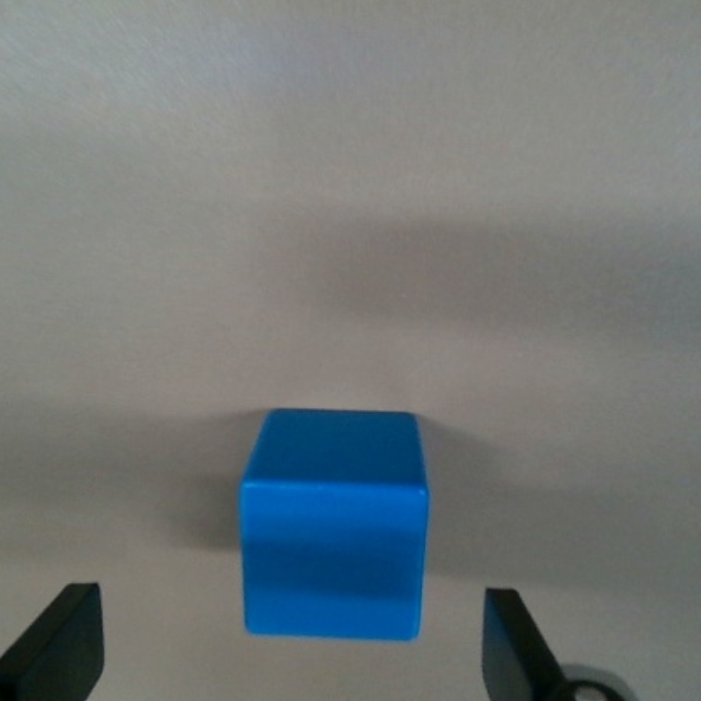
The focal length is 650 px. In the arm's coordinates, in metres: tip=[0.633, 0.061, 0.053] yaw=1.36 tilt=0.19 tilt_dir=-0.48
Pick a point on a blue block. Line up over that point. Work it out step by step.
Blue block: at (335, 481)
Where the gripper would land: (302, 582)
Gap right in the image: about 0.009 m
Gap up in the image: about 0.030 m
Image right, in the arm's axes = (cos(yaw), sin(yaw)) = (cos(1.36), sin(1.36)) = (0.209, 0.978)
Image up, in the arm's axes = (-sin(yaw), cos(yaw)) = (-0.978, 0.209)
Move = gap right * image right + gap up * image up = 0.009 * (0.209, 0.978) + 0.030 * (-0.978, 0.209) = (-0.027, 0.015) m
Goal = tip + move = (0.633, 0.061) + (-0.027, 0.015) = (0.606, 0.076) m
Distance to move = sqrt((-0.027)^2 + 0.015^2) = 0.031 m
Lined up already (within 0.02 m)? 0.031 >= 0.02, so no
